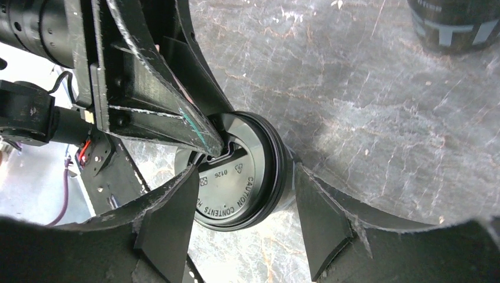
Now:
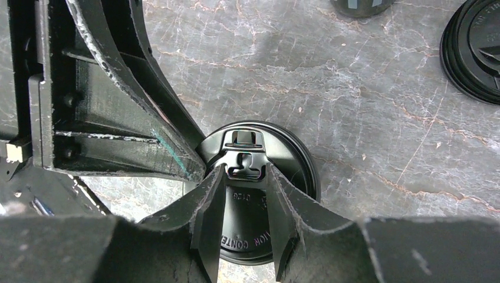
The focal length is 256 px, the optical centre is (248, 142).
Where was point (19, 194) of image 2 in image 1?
[100, 190]
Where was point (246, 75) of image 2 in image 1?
[310, 107]
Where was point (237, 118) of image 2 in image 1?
[296, 152]
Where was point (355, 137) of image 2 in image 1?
[431, 194]
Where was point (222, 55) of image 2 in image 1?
[287, 83]
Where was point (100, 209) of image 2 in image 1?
hidden
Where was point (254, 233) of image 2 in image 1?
moved
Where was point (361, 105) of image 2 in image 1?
[443, 158]
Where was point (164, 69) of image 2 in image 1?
[228, 91]
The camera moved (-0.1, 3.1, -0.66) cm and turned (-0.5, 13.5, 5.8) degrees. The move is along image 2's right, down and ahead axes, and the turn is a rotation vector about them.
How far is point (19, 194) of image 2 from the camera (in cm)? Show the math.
In image 1: (100, 190)
Lens distortion: small
With the camera's turn undone = (100, 190) rotated by (0.5, -13.5, -5.8) degrees = (13, 217)
Disparity in y = 217 - 194 = 23 px
Pixels from centre = 217 - 142 = 75 px
Depth = (focal length · move down - pixels from centre · move ahead) / disparity = (256 · 3.1 - 75 · (-0.66)) / 23 = (793.6 - (-49.5)) / 23 = 843.1 / 23 = 36.7 cm
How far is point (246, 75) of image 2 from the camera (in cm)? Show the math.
In image 1: (310, 107)
Lens distortion: small
With the camera's turn undone = (310, 107) rotated by (0.5, -13.5, -5.8) degrees = (245, 103)
Disparity in y = 103 - 75 = 28 px
Pixels from centre = 103 - 142 = -39 px
Depth = (focal length · move down - pixels from centre · move ahead) / disparity = (256 · 3.1 - (-39) · (-0.66)) / 28 = (793.6 - 25.74) / 28 = 767.86 / 28 = 27.4 cm
